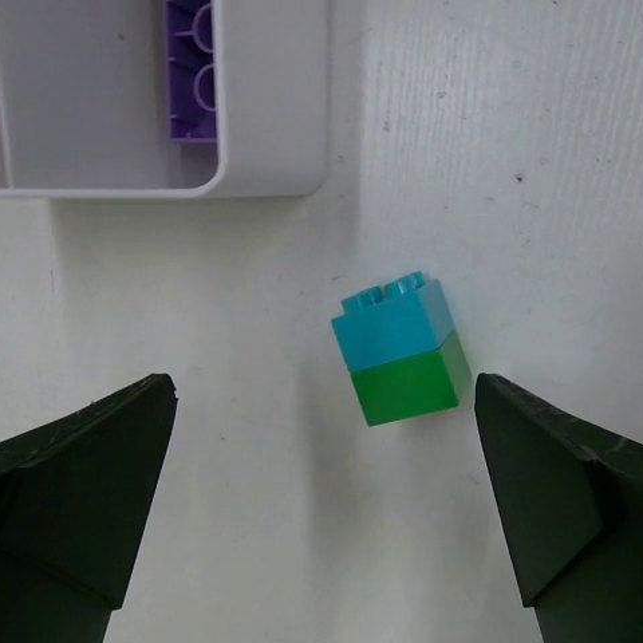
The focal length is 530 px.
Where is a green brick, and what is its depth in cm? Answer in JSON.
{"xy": [425, 382], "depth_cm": 16.3}
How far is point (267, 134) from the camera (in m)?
0.15
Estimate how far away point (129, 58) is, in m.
0.16
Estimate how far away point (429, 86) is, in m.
0.17
